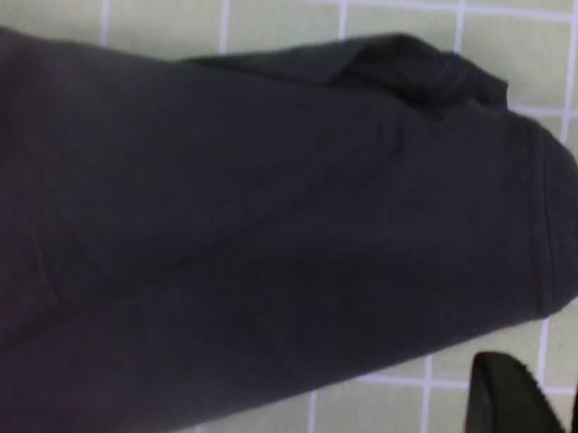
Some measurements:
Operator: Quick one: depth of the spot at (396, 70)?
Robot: 0.233 m
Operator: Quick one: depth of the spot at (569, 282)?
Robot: 0.234 m
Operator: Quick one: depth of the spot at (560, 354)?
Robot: 0.239 m
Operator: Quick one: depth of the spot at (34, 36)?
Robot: 0.241 m
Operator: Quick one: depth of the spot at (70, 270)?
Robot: 0.243 m
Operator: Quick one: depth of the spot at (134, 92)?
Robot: 0.239 m
